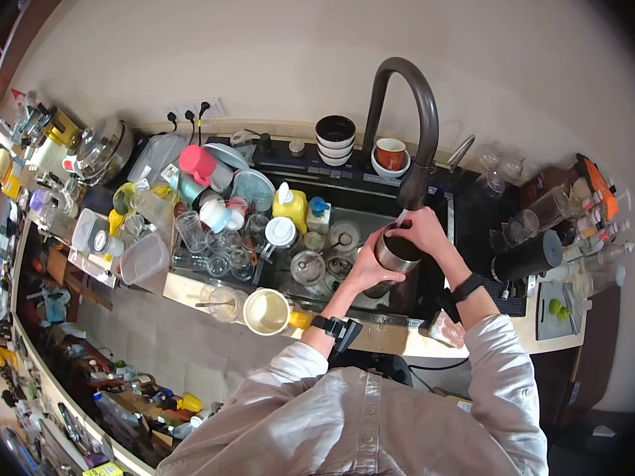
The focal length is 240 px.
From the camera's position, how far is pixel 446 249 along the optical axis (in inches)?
15.63

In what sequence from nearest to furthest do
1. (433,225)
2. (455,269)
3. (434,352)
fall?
(455,269) → (433,225) → (434,352)

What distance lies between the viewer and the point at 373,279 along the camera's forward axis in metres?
0.447

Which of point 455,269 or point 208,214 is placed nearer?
point 455,269

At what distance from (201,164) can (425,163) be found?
499 millimetres

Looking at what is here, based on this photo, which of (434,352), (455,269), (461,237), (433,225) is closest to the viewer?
(455,269)

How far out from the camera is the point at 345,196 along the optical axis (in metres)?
0.885

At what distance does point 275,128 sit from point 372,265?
0.493m

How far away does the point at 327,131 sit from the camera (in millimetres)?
547

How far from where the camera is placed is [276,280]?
0.758 metres

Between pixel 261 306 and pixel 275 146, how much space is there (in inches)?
16.17

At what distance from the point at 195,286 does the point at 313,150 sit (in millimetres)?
466

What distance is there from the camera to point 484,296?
0.336m

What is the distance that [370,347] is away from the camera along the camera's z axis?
520 mm

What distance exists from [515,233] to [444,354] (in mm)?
359

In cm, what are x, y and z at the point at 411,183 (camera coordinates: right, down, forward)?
(15.1, -8.7, 36.4)

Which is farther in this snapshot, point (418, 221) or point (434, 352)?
point (434, 352)

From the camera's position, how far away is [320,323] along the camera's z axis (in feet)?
1.313

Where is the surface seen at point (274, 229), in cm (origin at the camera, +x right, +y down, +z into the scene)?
(-10.2, -2.1, 57.5)

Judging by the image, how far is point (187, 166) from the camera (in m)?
0.520

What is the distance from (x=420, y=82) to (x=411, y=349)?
0.555 meters

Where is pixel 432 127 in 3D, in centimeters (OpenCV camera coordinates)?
(15.6, -14.8, 27.8)
